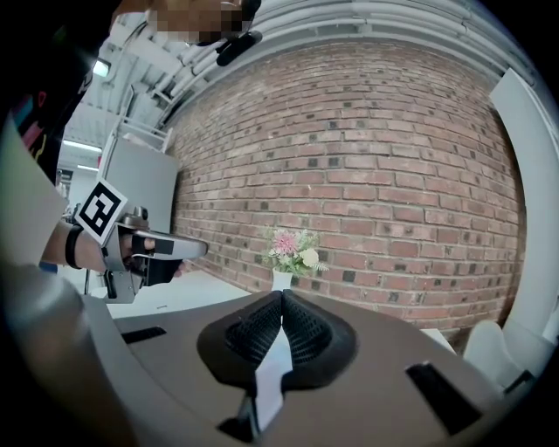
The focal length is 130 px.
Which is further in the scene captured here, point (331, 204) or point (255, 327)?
point (331, 204)

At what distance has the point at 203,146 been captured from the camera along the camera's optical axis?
0.842 meters

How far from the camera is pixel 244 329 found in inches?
2.24

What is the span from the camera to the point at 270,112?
0.606m

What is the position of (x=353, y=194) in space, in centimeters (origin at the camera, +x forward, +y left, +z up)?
(43.7, -26.2, 10.5)

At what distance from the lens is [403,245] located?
1.171ft

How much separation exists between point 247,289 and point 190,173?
95.0cm

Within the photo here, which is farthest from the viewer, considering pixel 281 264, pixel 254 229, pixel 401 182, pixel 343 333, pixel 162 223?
pixel 162 223

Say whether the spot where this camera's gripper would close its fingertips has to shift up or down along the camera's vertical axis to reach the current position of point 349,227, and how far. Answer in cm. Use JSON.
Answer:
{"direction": "up", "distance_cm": 3.8}

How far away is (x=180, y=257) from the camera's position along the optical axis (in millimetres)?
156

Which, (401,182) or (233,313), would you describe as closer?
(233,313)

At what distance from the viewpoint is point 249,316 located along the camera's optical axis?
0.061 metres

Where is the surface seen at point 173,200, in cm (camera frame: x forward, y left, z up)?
(100.3, 98.2, 20.9)

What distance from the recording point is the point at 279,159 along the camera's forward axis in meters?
0.565

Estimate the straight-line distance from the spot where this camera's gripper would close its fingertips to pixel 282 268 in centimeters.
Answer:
24.2

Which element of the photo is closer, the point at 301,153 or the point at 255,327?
the point at 255,327

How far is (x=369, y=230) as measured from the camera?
409mm

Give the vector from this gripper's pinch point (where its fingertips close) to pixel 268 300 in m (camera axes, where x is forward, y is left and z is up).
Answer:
(-0.020, 0.002, -0.003)

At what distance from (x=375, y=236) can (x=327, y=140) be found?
0.420 m

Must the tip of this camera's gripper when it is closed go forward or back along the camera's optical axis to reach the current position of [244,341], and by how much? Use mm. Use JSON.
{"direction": "back", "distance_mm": 49}

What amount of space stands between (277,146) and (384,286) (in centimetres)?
73.5

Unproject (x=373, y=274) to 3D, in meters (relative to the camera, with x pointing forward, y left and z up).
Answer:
(0.392, -0.325, -0.181)

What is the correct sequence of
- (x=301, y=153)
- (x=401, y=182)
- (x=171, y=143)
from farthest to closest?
1. (x=171, y=143)
2. (x=301, y=153)
3. (x=401, y=182)

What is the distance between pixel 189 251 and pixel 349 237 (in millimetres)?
463

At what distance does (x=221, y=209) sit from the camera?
701 millimetres

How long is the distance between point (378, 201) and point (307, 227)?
0.280 meters

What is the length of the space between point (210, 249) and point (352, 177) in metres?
0.817
